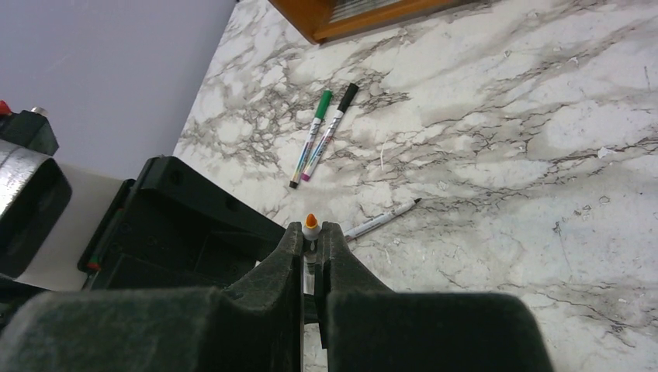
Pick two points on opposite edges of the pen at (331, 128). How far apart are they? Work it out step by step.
True size: about 13.7 cm
Edges: (303, 179), (355, 85)
Size in the image = sqrt((355 - 303)^2 + (179 - 85)^2) = 107 px
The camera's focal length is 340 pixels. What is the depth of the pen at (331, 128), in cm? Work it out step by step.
Depth = focal length * true size / size in the image = 340 * 13.7 / 107 = 43.5 cm
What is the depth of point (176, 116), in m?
0.760
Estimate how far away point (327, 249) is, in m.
0.108
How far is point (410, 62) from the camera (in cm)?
39.7
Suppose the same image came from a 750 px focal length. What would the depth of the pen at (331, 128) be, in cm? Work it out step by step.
Depth = focal length * true size / size in the image = 750 * 13.7 / 107 = 96.0 cm
